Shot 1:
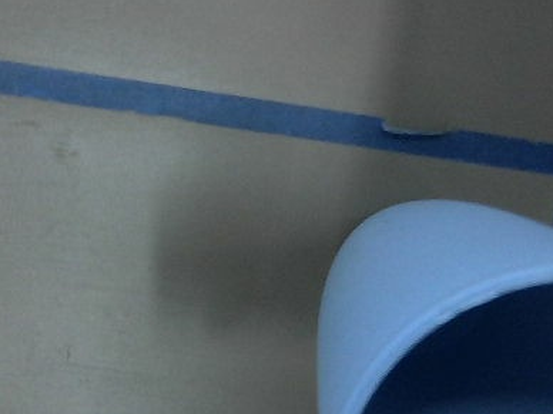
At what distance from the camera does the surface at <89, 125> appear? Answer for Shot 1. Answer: 0.196 m.
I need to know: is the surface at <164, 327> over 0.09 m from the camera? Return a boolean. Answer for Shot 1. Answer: True
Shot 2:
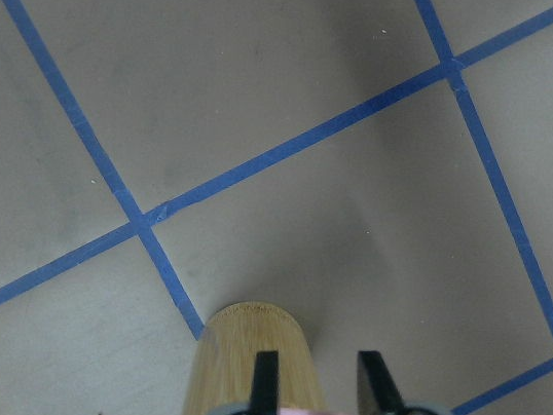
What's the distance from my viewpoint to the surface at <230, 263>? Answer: 0.333 m.
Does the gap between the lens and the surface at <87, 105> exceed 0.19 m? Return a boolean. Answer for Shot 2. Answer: True
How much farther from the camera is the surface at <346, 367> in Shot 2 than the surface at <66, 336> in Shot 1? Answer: 0.139 m.
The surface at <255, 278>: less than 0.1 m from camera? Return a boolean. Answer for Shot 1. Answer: False
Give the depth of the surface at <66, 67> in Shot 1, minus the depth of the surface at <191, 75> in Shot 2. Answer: -0.119 m.
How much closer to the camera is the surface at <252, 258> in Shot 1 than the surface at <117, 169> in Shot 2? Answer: 0.111 m.
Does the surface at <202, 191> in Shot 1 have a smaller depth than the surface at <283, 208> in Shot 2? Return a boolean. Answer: True
